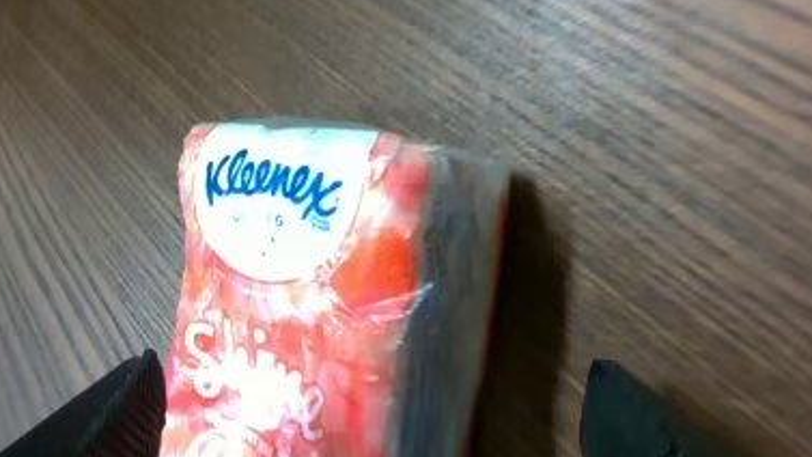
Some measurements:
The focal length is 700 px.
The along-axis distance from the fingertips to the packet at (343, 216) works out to 1.6 centimeters.
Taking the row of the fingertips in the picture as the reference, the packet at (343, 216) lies above it.
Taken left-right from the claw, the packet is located 0.4 centimeters to the left.
